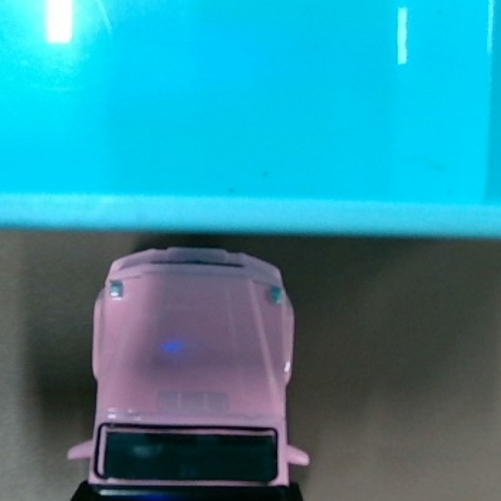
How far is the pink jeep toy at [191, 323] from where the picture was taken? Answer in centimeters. 13.5
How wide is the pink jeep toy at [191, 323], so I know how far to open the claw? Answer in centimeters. 4.9
